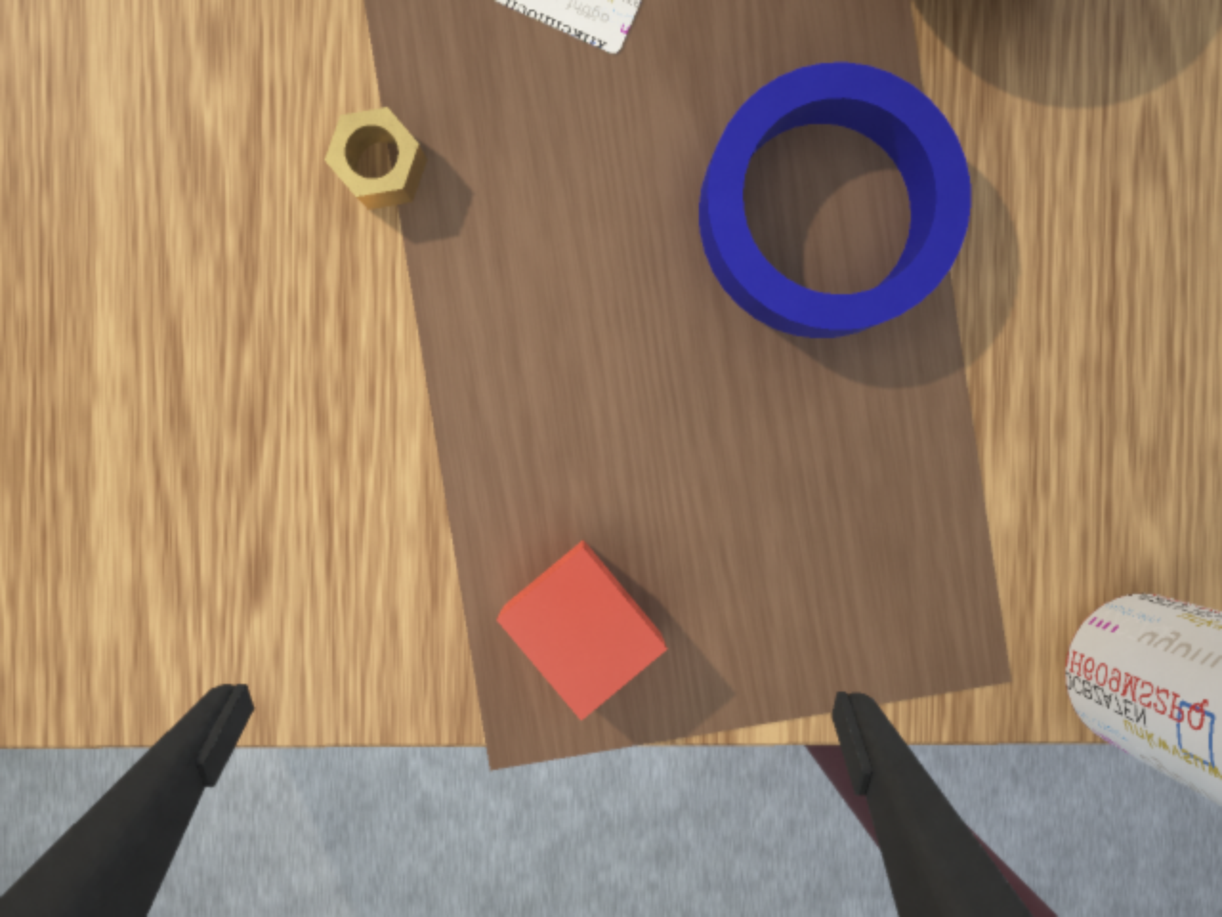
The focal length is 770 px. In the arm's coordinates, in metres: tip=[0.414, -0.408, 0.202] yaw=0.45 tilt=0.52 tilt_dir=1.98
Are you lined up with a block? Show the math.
Block: pixel (581, 629)
Going straight down, the gripper lands at: (570, 544)
Offset right in the picture ≈ 0.006 m
Offset up in the picture ≈ -0.029 m
Picture right, in the arm's axes = (cos(yaw), sin(yaw)) = (cos(0.45), sin(0.45)) = (0.900, 0.435)
Picture up, in the arm's axes = (-sin(yaw), cos(yaw)) = (-0.435, 0.900)
Move = offset right * picture right + offset up * picture up = 0.006 * (0.900, 0.435) + (-0.029) * (-0.435, 0.900) = (0.018, -0.023) m
New position = tip + move = (0.414, -0.408) + (0.018, -0.023) = (0.432, -0.431) m
Distance to move = sqrt(0.018^2 + (-0.023)^2) = 0.029 m
Lined up (within 0.02 m)? 0.029 >= 0.02, so no
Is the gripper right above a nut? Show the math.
Nut: pixel (363, 136)
Going straight down, the gripper lands at: (570, 544)
Offset right in the picture ≈ -0.085 m
Offset up in the picture ≈ 0.163 m
Picture right, in the arm's axes = (cos(yaw), sin(yaw)) = (cos(0.45), sin(0.45)) = (0.900, 0.435)
Picture up, in the arm's axes = (-sin(yaw), cos(yaw)) = (-0.435, 0.900)
Move = offset right * picture right + offset up * picture up = -0.085 * (0.900, 0.435) + 0.163 * (-0.435, 0.900) = (-0.147, 0.110) m
New position = tip + move = (0.414, -0.408) + (-0.147, 0.110) = (0.267, -0.298) m
Distance to move = sqrt((-0.147)^2 + 0.110^2) = 0.184 m
Lined up (within 0.02 m)? 0.184 >= 0.02, so no
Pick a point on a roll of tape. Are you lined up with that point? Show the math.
Roll of tape: pixel (904, 144)
Going straight down, the gripper lands at: (570, 544)
Offset right in the picture ≈ 0.131 m
Offset up in the picture ≈ 0.164 m
Picture right, in the arm's axes = (cos(yaw), sin(yaw)) = (cos(0.45), sin(0.45)) = (0.900, 0.435)
Picture up, in the arm's axes = (-sin(yaw), cos(yaw)) = (-0.435, 0.900)
Move = offset right * picture right + offset up * picture up = 0.131 * (0.900, 0.435) + 0.164 * (-0.435, 0.900) = (0.047, 0.205) m
New position = tip + move = (0.414, -0.408) + (0.047, 0.205) = (0.461, -0.203) m
Distance to move = sqrt(0.047^2 + 0.205^2) = 0.210 m
Lined up (within 0.02 m)? 0.210 >= 0.02, so no
